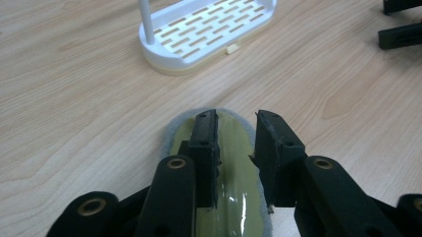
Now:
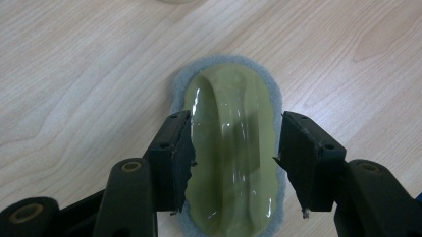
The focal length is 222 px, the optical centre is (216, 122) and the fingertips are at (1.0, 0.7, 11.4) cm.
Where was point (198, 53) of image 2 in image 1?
[189, 110]
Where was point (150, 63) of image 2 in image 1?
[148, 117]
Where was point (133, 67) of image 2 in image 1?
[133, 119]
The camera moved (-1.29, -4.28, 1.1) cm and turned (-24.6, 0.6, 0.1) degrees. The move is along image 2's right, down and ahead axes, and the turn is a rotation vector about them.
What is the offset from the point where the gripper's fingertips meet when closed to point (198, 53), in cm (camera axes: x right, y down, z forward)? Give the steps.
Match in image 1: (189, 110)
Lens distortion: small
Corrected for the turn = (189, 110) rotated by (24.6, -0.6, -0.1) degrees = (183, 5)
Parallax in y = 5 - 53 = -48 px
Pixels from centre = 5 - 122 = -117 px
Depth = (focal length * move down - pixels from centre * move ahead) / parallax = (222 * (-4.28) - (-117) * 1.1) / (-48) = (-950.16 - (-128.7)) / (-48) = -821.46 / (-48) = 17.1 cm
Right of the camera = (x - centre x) * depth / focal length = (198 - 216) * 17.1 / 222 = -1.4 cm
Down from the camera = (y - centre y) * depth / focal length = (53 - 122) * 17.1 / 222 = -5.3 cm
From the fingertips = (right, down, depth) - fingertips = (-1.4, -5.3, 17.1) - (1.0, 0.7, 11.4) = (-2.4, -6.0, 5.7) cm
Would closing now pinch that exact spot? no
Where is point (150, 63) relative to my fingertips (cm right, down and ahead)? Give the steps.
Match in image 1: (148, 117)
Lens distortion: small
Corrected for the turn = (148, 117) rotated by (24.6, -0.6, -0.1) degrees = (138, 14)
Parallax in y = 14 - 63 = -49 px
Pixels from centre = 14 - 122 = -108 px
Depth = (focal length * move down - pixels from centre * move ahead) / parallax = (222 * (-4.28) - (-108) * 1.1) / (-49) = (-950.16 - (-118.8)) / (-49) = -831.36 / (-49) = 17.0 cm
Right of the camera = (x - centre x) * depth / focal length = (150 - 216) * 17.0 / 222 = -5.1 cm
Down from the camera = (y - centre y) * depth / focal length = (63 - 122) * 17.0 / 222 = -4.5 cm
From the fingertips = (right, down, depth) - fingertips = (-5.1, -4.5, 17.0) - (1.0, 0.7, 11.4) = (-6.1, -5.2, 5.6) cm
Would closing now pinch that exact spot? no
